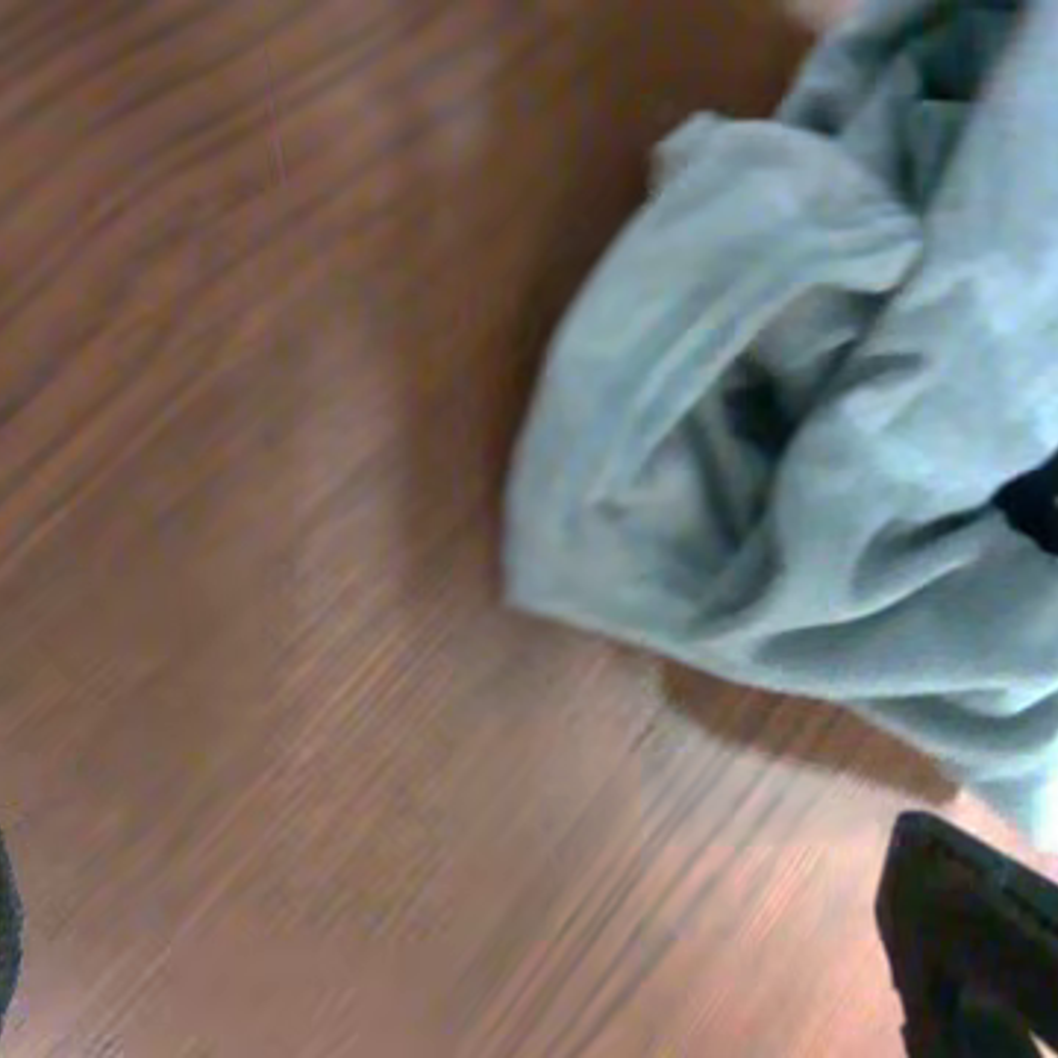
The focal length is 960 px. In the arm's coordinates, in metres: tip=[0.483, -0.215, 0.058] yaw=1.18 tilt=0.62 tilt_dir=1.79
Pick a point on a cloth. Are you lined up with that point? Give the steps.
Cloth: pixel (927, 265)
Where the gripper would land if lowered straight down: (244, 701)
Error right in the image ≈ 0.108 m
Error up in the image ≈ 0.071 m
Image right, in the arm's axes = (cos(yaw), sin(yaw)) = (cos(1.18), sin(1.18)) = (0.381, 0.925)
Image up, in the arm's axes = (-sin(yaw), cos(yaw)) = (-0.925, 0.381)
Move = error right × image right + error up × image up = 0.108 × (0.381, 0.925) + 0.071 × (-0.925, 0.381) = (-0.025, 0.127) m
Goal = tip + move = (0.483, -0.215) + (-0.025, 0.127) = (0.458, -0.088) m
Length of the move = √((-0.025)² + 0.127²) = 0.129 m
Lined up (within 0.02 m)? 0.129 ≥ 0.02, so no
